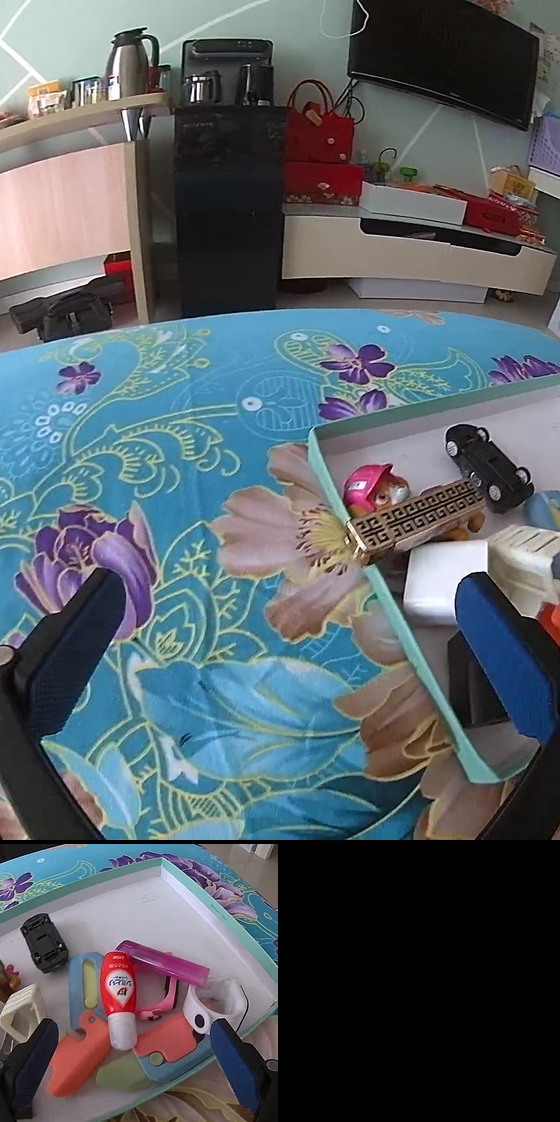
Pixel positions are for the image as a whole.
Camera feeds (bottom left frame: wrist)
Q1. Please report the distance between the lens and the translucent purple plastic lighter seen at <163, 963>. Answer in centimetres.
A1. It's about 17.4 centimetres away.

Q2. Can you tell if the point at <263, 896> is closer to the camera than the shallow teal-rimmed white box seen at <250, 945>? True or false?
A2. False.

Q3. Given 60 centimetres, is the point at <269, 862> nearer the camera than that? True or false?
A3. False.

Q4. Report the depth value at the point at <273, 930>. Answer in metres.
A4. About 0.240 metres from the camera.

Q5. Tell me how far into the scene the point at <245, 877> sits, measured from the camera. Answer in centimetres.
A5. Close to 109.1 centimetres.

